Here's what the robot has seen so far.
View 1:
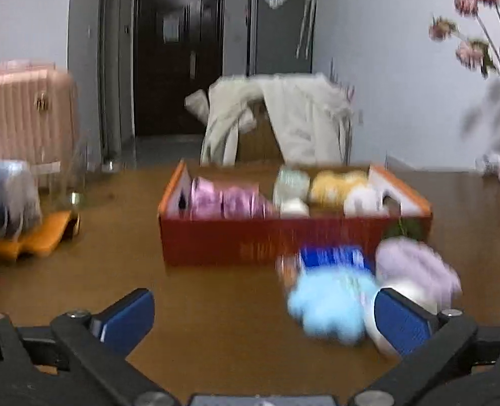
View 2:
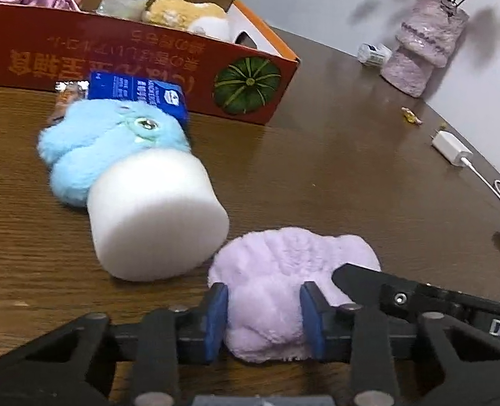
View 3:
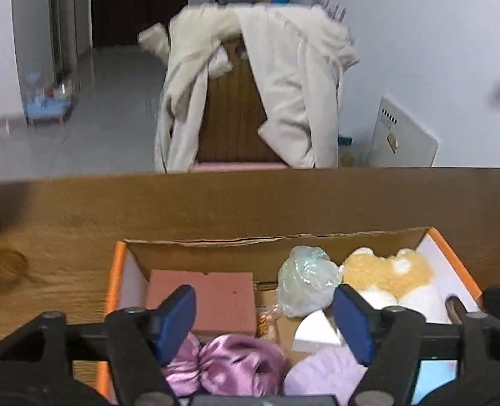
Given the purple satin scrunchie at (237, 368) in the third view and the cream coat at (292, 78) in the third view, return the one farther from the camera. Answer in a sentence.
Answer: The cream coat is deeper.
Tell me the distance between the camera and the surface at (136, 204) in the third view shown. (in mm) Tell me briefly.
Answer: Looks like 501 millimetres.
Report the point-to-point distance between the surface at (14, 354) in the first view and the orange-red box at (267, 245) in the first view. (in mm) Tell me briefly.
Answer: Estimated: 361 millimetres.
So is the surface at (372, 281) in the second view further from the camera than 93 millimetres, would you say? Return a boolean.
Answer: True
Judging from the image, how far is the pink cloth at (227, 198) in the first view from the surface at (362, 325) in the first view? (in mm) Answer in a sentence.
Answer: It comes to 270 millimetres.
